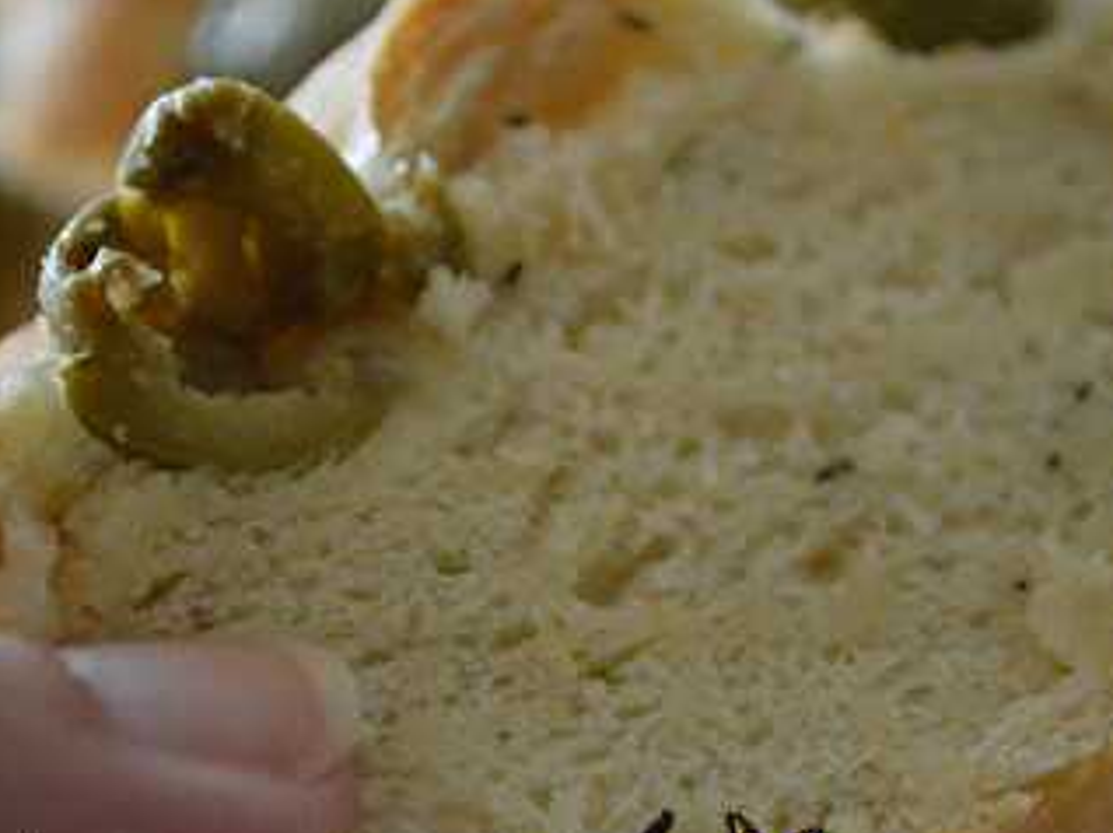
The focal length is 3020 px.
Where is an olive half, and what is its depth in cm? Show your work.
Location: (229, 288)
Opposite edges: (180, 463), (278, 103)
Span in the image = √((278 - 180)² + (463 - 103)²) = 373 px
Actual span ≈ 1.9 cm
Depth = focal length · actual span / span in the image = 3020 · 1.9 / 373 = 15.4 cm
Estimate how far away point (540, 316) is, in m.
0.17
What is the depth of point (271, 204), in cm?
15.4
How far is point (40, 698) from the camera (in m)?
0.14
